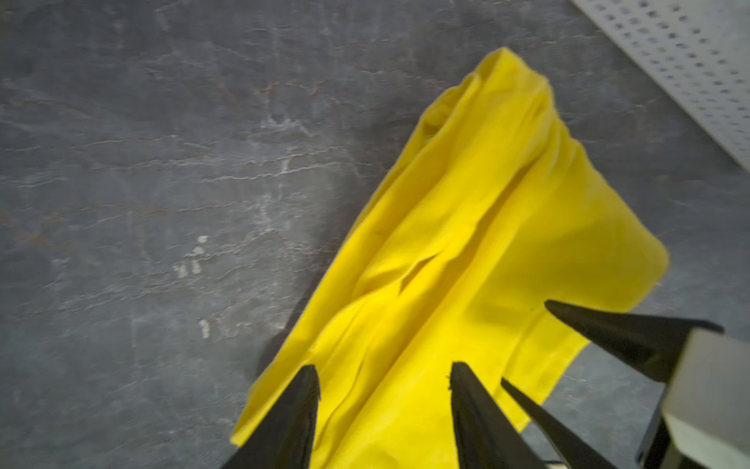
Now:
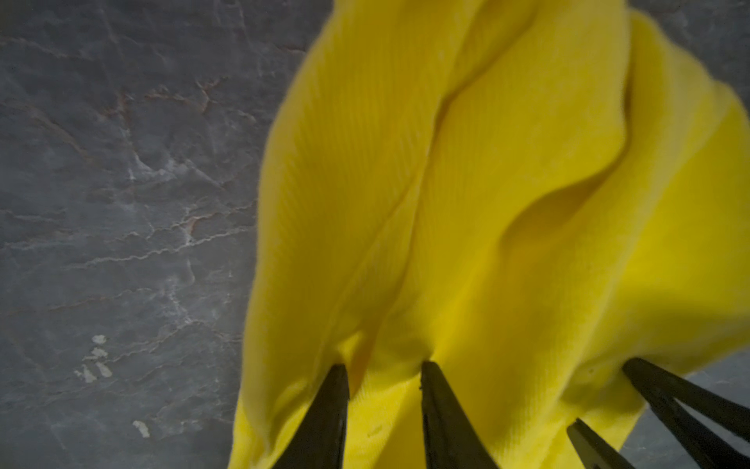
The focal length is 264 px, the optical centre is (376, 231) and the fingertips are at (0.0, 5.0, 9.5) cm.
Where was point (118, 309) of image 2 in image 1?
[224, 215]
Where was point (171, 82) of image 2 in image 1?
[299, 78]
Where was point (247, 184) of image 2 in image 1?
[327, 138]
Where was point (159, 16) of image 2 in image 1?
[301, 47]
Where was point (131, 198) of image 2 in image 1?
[258, 139]
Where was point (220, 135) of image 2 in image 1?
[318, 108]
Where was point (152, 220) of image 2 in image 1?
[266, 153]
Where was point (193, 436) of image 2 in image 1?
[242, 340]
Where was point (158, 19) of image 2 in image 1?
[300, 49]
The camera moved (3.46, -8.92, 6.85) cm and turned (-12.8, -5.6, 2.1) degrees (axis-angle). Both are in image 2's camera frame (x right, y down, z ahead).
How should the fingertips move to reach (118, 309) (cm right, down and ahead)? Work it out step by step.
Match in image 1: (224, 215)
Lens distortion: small
Corrected for the turn = (224, 215) rotated by (12.8, 5.6, -2.1) degrees = (250, 161)
Disparity in y = 161 − 309 = -148 px
Pixels from centre = 161 − 231 = -70 px
Depth = (focal length × move down − pixels from centre × move ahead) / disparity = (264 × (-8.92) − (-70) × 6.85) / (-148) = (-2354.88 − (-479.5)) / (-148) = -1875.38 / (-148) = 12.7 cm
Right of the camera ≈ -12.5 cm
Down from the camera ≈ 3.5 cm
From the fingertips = (right, down, depth) − fingertips = (-12.5, 3.5, 12.7) − (0.0, 5.0, 9.5) = (-12.5, -1.5, 3.2) cm
If I closed now, would that point be between the fingertips? no
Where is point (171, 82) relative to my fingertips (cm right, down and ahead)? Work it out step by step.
Match in image 1: (299, 78)
Lens distortion: small
Corrected for the turn = (299, 78) rotated by (12.8, 5.6, -2.1) degrees = (308, -5)
Disparity in x = 308 − 171 = 137 px
Pixels from centre = 308 − 376 = -68 px
Depth = (focal length × move right − pixels from centre × move ahead) / disparity = (264 × 3.46 − (-68) × 6.85) / 137 = (913.44 − (-465.8)) / 137 = 1379.24 / 137 = 10.1 cm
Right of the camera ≈ -7.9 cm
Down from the camera ≈ -5.3 cm
From the fingertips = (right, down, depth) − fingertips = (-7.9, -5.3, 10.1) − (0.0, 5.0, 9.5) = (-7.9, -10.3, 0.6) cm
If I closed now, would that point be between the fingertips? no
